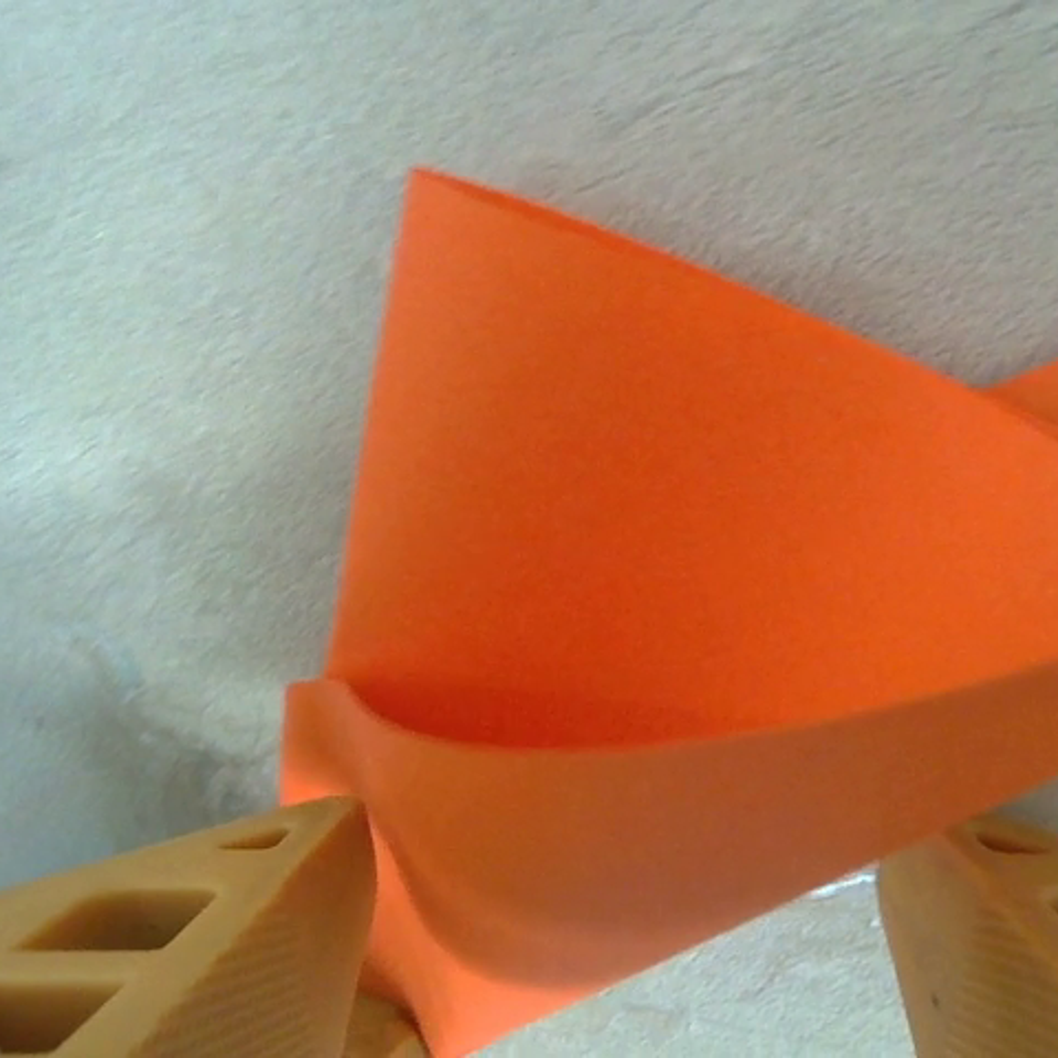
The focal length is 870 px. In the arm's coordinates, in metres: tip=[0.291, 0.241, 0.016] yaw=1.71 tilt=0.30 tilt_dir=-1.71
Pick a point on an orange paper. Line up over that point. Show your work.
Orange paper: at (728, 600)
Where the gripper would land: (633, 836)
Gap right in the picture ≈ 0.009 m
Gap up in the picture ≈ 0.031 m
Picture right, in the arm's axes = (cos(yaw), sin(yaw)) = (cos(1.71), sin(1.71)) = (-0.139, 0.990)
Picture up, in the arm's axes = (-sin(yaw), cos(yaw)) = (-0.990, -0.139)
Move = gap right × picture right + gap up × picture up = 0.009 × (-0.139, 0.990) + 0.031 × (-0.990, -0.139) = (-0.032, 0.005) m
Goal = tip + move = (0.291, 0.241) + (-0.032, 0.005) = (0.259, 0.246) m
Distance to move = √((-0.032)² + 0.005²) = 0.032 m
Lined up before moving (within 0.02 m)? 0.032 ≥ 0.02, so no
